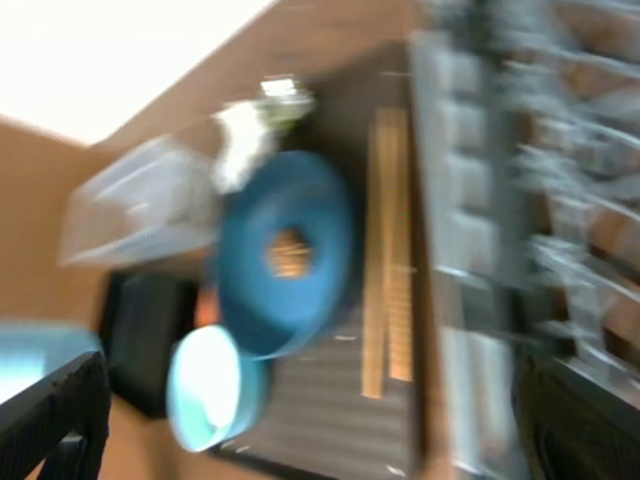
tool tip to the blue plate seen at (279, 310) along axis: 331 millimeters
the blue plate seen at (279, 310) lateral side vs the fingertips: left
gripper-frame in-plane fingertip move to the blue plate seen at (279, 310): left 39 millimeters and down 216 millimeters
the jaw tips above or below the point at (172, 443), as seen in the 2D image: above
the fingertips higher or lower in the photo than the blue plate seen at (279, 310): lower
